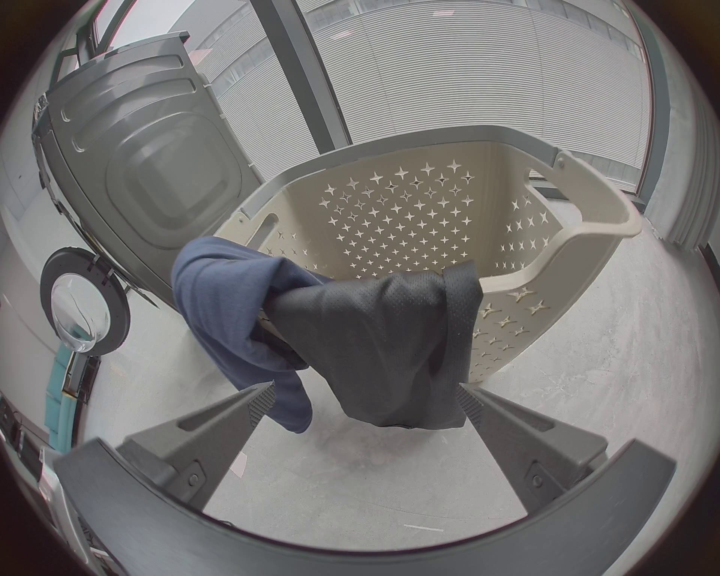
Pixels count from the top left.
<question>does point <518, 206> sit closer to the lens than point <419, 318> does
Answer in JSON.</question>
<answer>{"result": false}</answer>
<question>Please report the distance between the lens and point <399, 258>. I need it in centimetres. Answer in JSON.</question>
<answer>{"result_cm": 40.8}</answer>
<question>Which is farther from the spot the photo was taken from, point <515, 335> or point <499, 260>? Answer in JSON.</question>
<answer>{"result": "point <499, 260>"}</answer>
